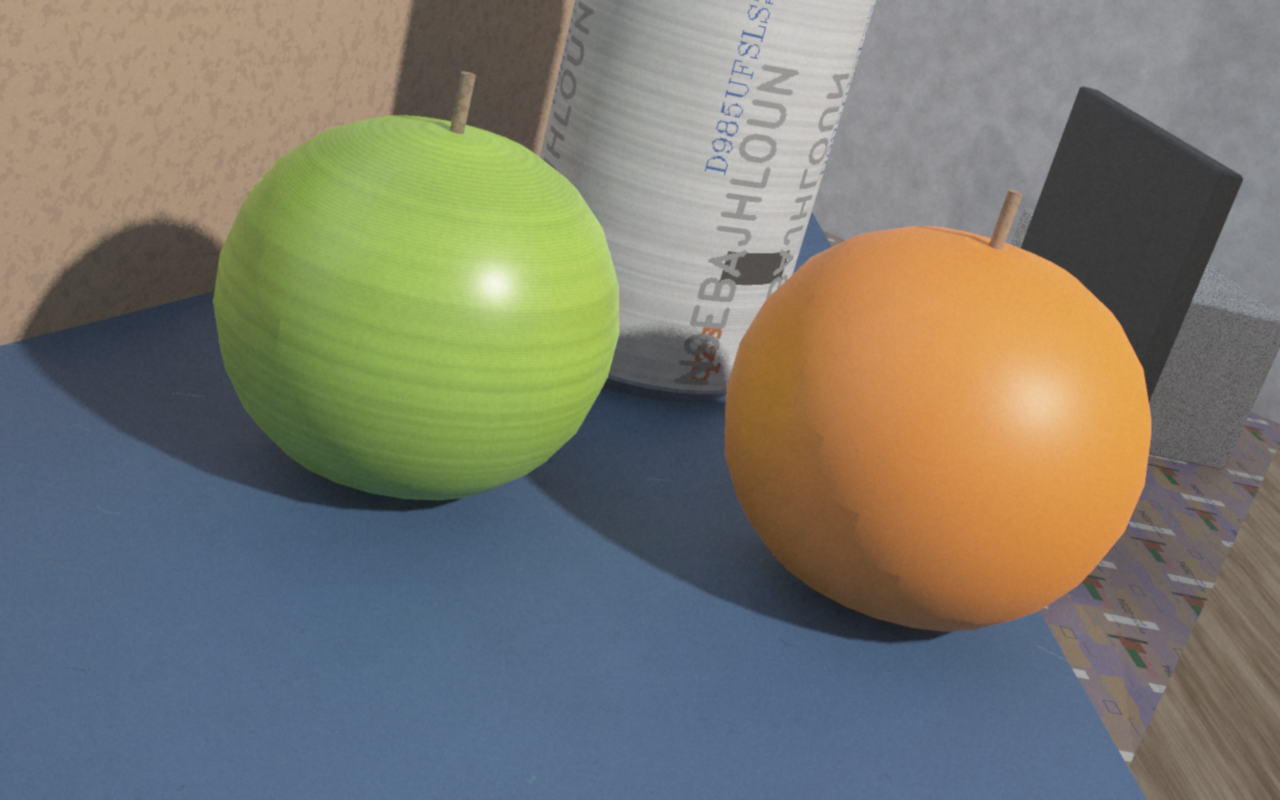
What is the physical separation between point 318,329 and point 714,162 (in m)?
0.114

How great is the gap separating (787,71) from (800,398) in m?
0.097

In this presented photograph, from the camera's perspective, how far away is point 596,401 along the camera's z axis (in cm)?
32.4

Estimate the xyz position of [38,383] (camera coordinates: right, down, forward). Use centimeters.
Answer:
(-11.2, -0.3, 26.7)

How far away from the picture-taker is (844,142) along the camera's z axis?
4117 millimetres

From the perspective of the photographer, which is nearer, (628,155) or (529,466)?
(529,466)

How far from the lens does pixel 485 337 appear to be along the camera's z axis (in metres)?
0.227

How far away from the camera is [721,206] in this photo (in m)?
0.312

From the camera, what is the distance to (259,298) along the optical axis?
0.755 ft

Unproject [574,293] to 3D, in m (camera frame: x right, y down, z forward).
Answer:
(-0.011, -0.018, 0.237)

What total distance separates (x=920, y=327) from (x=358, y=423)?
9.2 centimetres

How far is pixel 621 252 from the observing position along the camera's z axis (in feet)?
1.040

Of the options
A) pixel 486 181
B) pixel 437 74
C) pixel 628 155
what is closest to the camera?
pixel 486 181

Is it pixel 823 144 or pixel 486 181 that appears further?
pixel 823 144

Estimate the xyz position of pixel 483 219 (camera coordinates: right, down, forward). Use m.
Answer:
(-0.025, -0.029, 0.229)

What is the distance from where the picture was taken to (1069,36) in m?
3.697

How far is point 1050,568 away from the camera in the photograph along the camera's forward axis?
23.6 cm

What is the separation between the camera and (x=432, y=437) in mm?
231

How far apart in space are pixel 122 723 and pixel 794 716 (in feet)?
0.332

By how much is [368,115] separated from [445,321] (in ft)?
0.482

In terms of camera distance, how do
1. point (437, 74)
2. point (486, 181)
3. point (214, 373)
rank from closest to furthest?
point (486, 181) < point (214, 373) < point (437, 74)

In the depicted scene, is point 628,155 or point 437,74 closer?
point 628,155

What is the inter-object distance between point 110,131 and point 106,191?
0.012m
